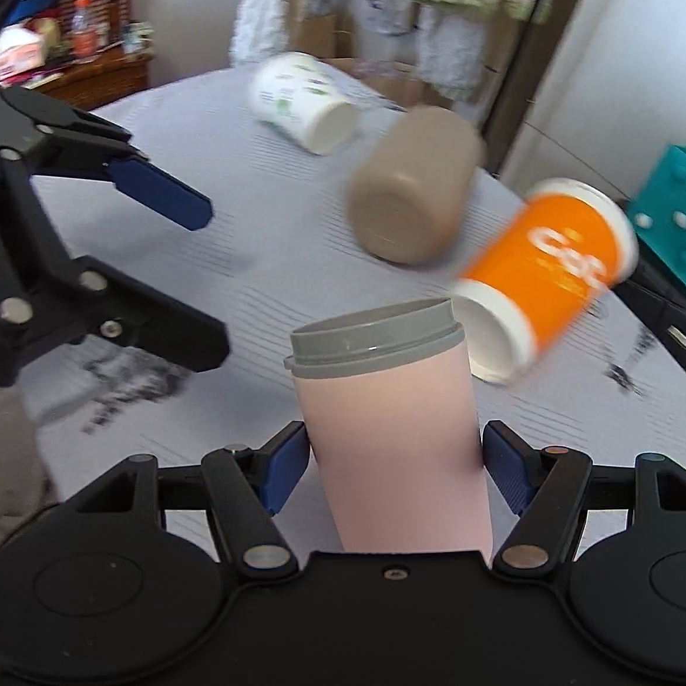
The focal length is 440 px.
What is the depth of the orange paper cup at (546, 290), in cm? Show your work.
Actual size: about 6.4 cm
Opposite edges: (499, 239), (573, 320)
Size in the image = sqrt((573 - 499)^2 + (320 - 239)^2) = 110 px
Depth = focal length * actual size / size in the image = 440 * 6.4 / 110 = 25.6 cm
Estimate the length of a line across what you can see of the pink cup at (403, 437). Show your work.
Actual size: about 4.9 cm
Opposite edges: (314, 451), (477, 426)
Size in the image = sqrt((477 - 314)^2 + (451 - 426)^2) = 165 px
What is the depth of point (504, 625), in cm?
4.4
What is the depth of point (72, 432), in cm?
17.7
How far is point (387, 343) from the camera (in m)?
0.12
